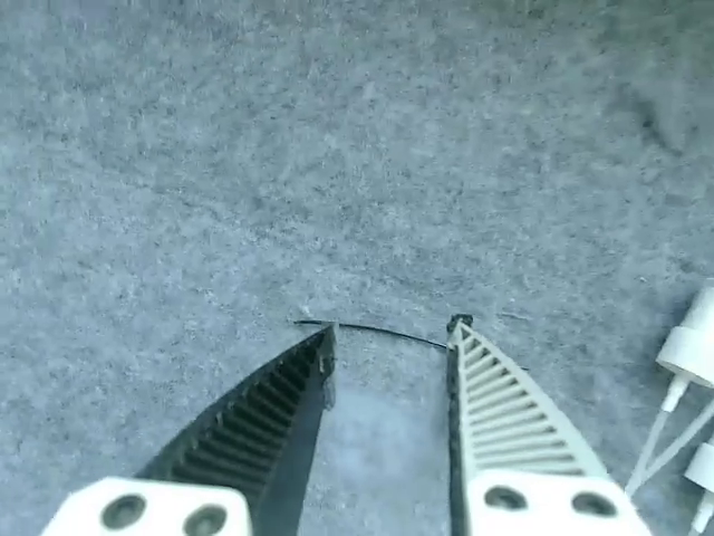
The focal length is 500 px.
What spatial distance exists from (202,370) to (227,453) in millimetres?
167

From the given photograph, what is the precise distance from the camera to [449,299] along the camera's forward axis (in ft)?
0.758

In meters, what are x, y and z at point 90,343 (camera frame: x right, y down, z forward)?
(-0.134, 0.038, 0.255)

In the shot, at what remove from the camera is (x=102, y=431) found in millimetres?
254

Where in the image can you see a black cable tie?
[374,329]

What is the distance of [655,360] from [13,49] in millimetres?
348

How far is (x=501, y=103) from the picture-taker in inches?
9.05

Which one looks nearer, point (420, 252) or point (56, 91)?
point (420, 252)

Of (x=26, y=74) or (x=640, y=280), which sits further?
(x=26, y=74)

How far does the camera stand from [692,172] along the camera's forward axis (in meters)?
0.218

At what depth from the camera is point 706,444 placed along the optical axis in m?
0.206

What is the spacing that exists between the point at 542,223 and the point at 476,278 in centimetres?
3.8

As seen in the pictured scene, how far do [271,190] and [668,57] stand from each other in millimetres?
187

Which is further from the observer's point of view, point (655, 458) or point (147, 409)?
point (147, 409)

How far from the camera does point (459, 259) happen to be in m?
0.230

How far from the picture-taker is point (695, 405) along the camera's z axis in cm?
21.6

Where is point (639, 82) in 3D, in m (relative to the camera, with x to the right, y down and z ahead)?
(0.125, -0.082, 0.222)

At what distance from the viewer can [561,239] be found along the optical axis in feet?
0.739
